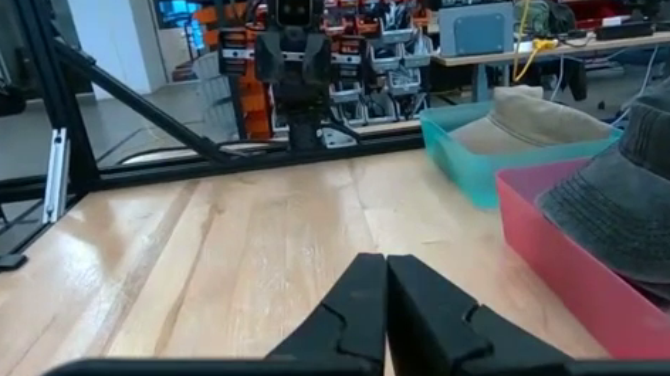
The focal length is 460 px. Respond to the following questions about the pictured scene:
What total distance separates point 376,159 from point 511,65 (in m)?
1.606

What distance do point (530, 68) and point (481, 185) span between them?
6.302ft

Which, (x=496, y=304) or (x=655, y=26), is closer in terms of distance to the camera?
(x=496, y=304)

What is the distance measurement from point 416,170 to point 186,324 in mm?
398

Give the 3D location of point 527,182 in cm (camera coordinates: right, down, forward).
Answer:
(19.3, -0.6, 46.2)

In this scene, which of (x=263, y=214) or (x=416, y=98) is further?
(x=416, y=98)

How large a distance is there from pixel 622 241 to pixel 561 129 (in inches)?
10.93

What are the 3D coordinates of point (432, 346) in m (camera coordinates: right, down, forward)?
(0.015, 0.024, 0.070)

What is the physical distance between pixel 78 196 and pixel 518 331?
0.791 meters

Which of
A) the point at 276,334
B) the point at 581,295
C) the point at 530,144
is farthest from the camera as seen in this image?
the point at 530,144

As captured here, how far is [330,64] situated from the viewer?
57.7 cm

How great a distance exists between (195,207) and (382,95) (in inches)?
69.21

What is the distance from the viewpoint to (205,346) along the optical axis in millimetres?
365

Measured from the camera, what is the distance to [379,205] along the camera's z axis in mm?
578

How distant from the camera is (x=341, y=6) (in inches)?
83.42

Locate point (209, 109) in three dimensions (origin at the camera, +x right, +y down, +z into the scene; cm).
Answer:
(-74.4, -46.3, 275.8)

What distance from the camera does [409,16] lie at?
2098 millimetres

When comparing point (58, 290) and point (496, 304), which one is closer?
point (496, 304)

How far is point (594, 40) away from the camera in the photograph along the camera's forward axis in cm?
220.0

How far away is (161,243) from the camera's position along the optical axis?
548 mm

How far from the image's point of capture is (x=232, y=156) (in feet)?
2.468

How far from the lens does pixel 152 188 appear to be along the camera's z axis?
73.5cm

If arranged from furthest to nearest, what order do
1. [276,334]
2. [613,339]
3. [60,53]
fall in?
[60,53] > [276,334] > [613,339]
